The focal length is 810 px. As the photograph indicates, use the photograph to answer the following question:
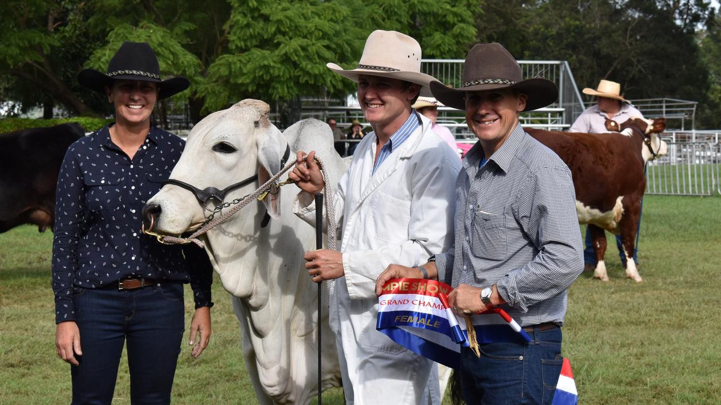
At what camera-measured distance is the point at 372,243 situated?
335 centimetres

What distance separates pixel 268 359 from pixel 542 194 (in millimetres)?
1868

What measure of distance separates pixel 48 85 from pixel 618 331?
83.8 feet

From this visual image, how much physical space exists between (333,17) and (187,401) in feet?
65.4

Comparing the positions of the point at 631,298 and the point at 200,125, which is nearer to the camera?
the point at 200,125

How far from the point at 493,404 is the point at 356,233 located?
0.94 metres

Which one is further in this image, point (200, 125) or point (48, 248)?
point (48, 248)

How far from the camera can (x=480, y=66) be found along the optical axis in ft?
9.84

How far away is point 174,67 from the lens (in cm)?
2273

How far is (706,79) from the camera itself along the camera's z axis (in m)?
51.8

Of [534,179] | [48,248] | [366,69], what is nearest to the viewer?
[534,179]

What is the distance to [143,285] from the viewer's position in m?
3.46

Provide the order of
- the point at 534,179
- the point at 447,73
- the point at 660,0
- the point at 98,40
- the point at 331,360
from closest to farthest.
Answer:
the point at 534,179
the point at 331,360
the point at 447,73
the point at 98,40
the point at 660,0

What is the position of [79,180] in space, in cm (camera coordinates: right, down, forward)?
(-119, -9, 343)

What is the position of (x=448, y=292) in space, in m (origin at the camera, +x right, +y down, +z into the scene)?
(0.34, 0.35, 3.15)

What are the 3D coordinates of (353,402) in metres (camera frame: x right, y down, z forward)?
(-0.03, 0.85, 3.45)

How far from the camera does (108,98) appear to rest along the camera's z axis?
3602mm

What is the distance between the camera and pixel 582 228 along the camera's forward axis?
1451 centimetres

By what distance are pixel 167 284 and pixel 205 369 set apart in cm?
302

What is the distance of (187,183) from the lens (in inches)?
137

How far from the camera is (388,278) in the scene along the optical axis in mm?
3107

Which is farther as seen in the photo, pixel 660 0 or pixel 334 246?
pixel 660 0

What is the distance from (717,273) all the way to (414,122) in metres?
7.82
